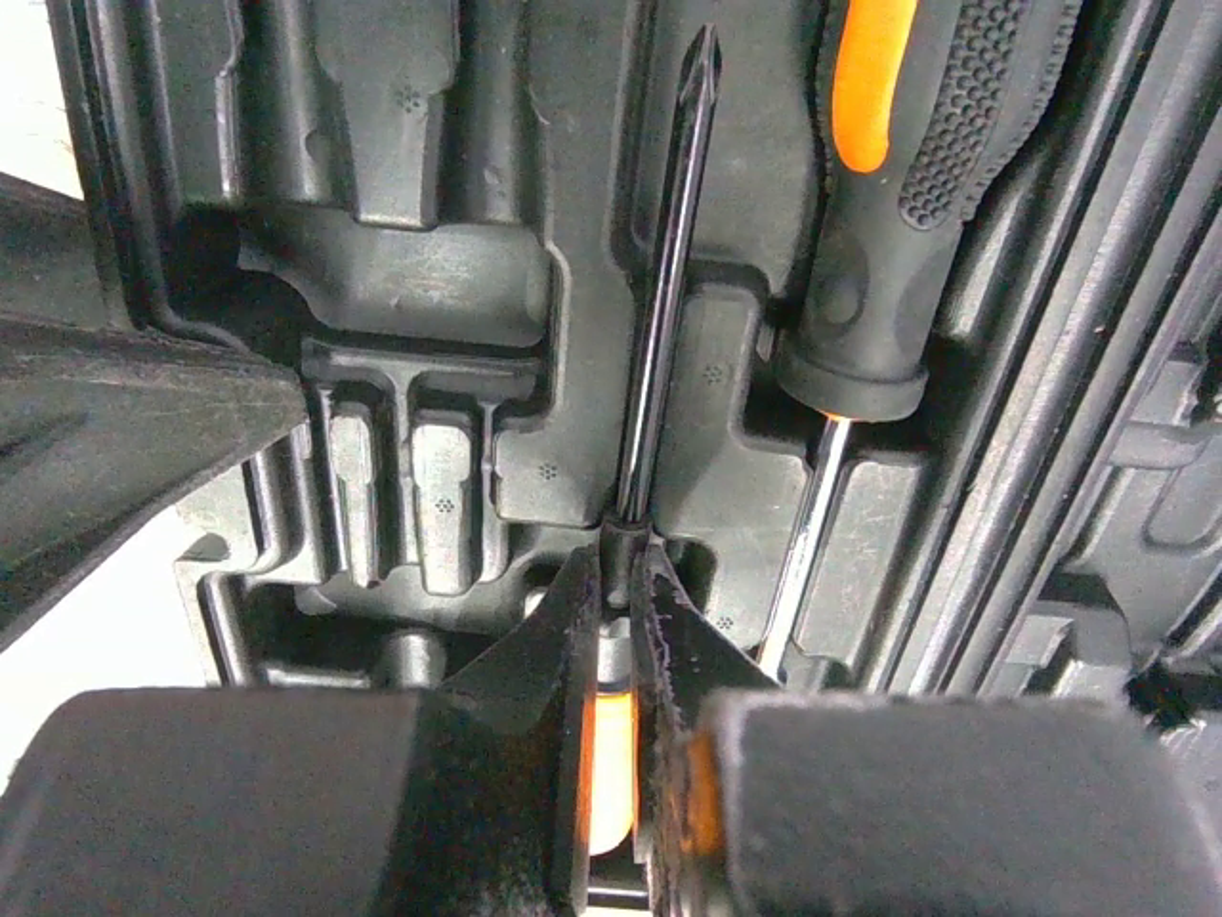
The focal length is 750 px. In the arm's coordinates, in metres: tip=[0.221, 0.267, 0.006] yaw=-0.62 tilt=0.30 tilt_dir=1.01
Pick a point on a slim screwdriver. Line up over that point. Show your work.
Slim screwdriver: pixel (930, 86)
Spot straight below the gripper: (614, 560)
Error right in the image ≈ 0.035 m
Error up in the image ≈ 0.087 m
Image right, in the arm's axes = (cos(yaw), sin(yaw)) = (cos(-0.62), sin(-0.62)) = (0.814, -0.581)
Image up, in the arm's axes = (-sin(yaw), cos(yaw)) = (0.581, 0.814)
Move = error right × image right + error up × image up = 0.035 × (0.814, -0.581) + 0.087 × (0.581, 0.814) = (0.079, 0.050) m
New position = tip + move = (0.221, 0.267) + (0.079, 0.050) = (0.300, 0.317) m
Length of the move = √(0.079² + 0.050²) = 0.093 m
Lined up before the move (within 0.02 m)? 0.093 ≥ 0.02, so no
